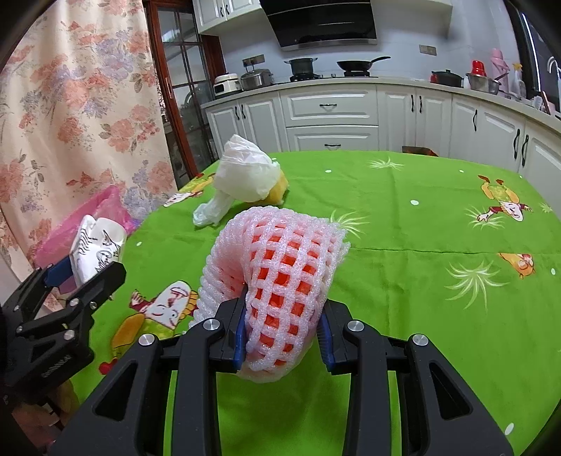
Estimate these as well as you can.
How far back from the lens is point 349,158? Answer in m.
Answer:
Point 349,158 sits about 0.390 m away.
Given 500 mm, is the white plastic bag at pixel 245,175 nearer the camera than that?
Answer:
yes
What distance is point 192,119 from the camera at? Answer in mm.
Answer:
It's roughly 1865 mm from the lens.
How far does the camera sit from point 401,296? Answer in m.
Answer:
Maybe 0.151 m.
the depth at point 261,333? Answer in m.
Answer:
Depth: 0.083 m.
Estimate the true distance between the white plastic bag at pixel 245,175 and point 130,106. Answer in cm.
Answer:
Around 61.9 cm, point to point.
